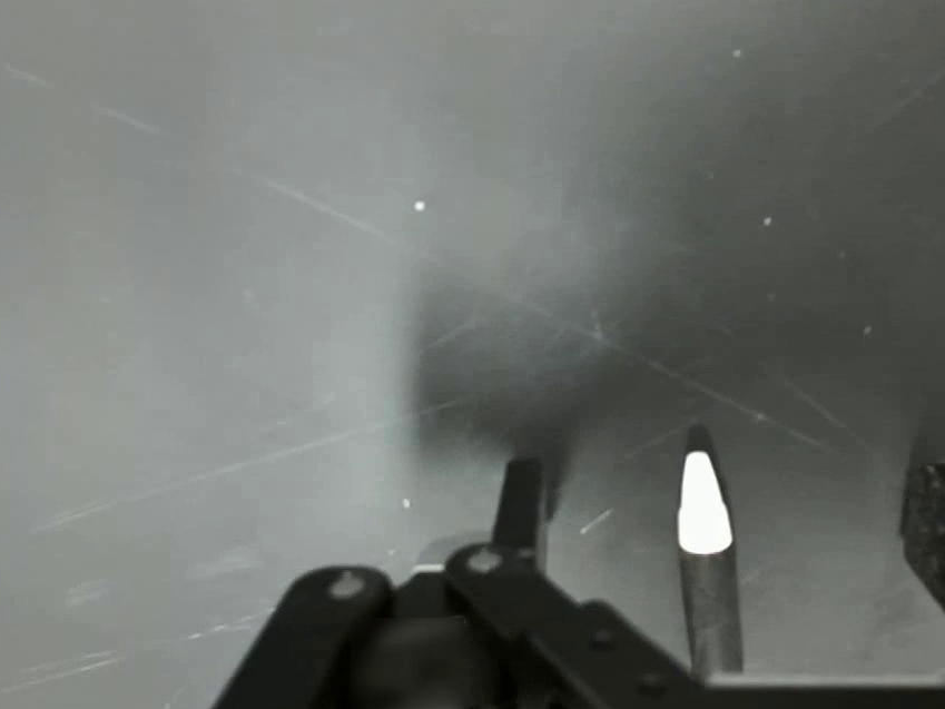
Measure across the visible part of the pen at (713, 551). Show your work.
True size ≈ 1.2 cm
Opposite edges: (679, 554), (734, 550)
Apparent size = √((734 - 679)² + (554 - 550)²) = 55 px
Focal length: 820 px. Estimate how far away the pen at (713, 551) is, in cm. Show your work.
Depth = focal length × true size / apparent size = 820 × 1.2 / 55 = 17.9 cm
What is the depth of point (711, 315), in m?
0.159
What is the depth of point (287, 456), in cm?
16.9
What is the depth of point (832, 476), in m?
0.168
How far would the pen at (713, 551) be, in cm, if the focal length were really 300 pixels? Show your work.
Depth = focal length × true size / apparent size = 300 × 1.2 / 55 = 6.5 cm
